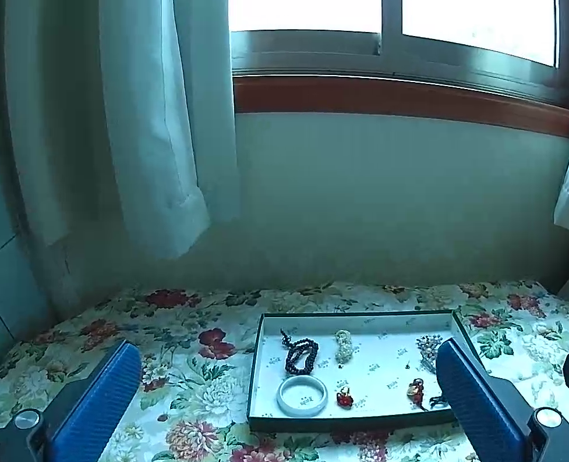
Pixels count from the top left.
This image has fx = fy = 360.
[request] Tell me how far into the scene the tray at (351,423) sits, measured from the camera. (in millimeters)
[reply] 386 millimeters
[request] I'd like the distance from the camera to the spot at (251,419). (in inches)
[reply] 15.3 inches
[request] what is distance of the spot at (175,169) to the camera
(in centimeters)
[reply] 50.0 centimeters
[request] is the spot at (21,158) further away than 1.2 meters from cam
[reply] no
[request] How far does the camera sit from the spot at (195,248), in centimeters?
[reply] 73.8 centimeters
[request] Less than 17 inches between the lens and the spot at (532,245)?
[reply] no
